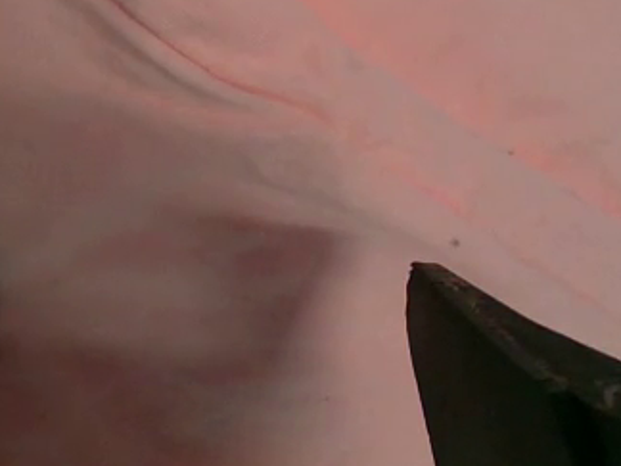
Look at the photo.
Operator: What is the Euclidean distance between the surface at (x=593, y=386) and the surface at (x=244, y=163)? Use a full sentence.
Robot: Measured point to point, the surface at (x=593, y=386) and the surface at (x=244, y=163) are 9.1cm apart.
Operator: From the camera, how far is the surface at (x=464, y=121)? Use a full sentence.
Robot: Seen from the camera, the surface at (x=464, y=121) lies at a depth of 20.0cm.
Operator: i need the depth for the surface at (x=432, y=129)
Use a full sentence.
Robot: From the lens, the surface at (x=432, y=129) is about 19.5cm away.
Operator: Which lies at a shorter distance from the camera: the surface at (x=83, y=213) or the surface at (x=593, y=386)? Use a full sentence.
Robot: Looking at the surface at (x=83, y=213) and the surface at (x=593, y=386), what sits nearer the lens is the surface at (x=593, y=386).
